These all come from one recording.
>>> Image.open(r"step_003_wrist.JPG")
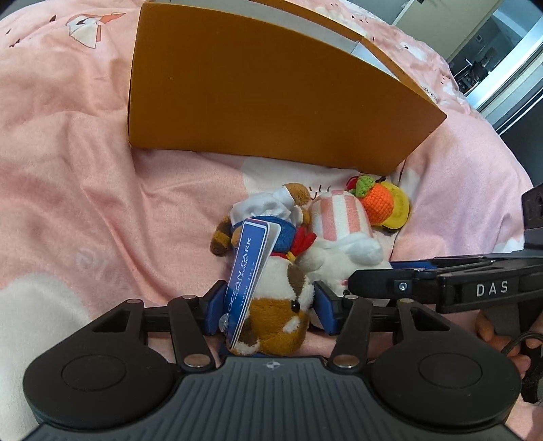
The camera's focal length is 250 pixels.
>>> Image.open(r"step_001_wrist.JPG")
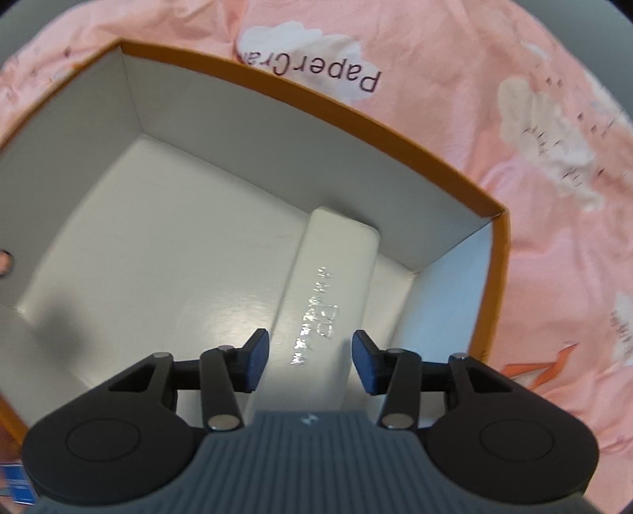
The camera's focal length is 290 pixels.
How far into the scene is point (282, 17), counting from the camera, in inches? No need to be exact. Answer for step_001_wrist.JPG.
About 9 inches.
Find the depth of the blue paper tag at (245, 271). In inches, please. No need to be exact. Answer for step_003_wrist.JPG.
About 5 inches.
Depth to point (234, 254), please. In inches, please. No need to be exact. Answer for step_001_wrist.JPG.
About 9 inches.
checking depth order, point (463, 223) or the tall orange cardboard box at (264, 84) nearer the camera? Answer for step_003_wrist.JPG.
The tall orange cardboard box at (264, 84).
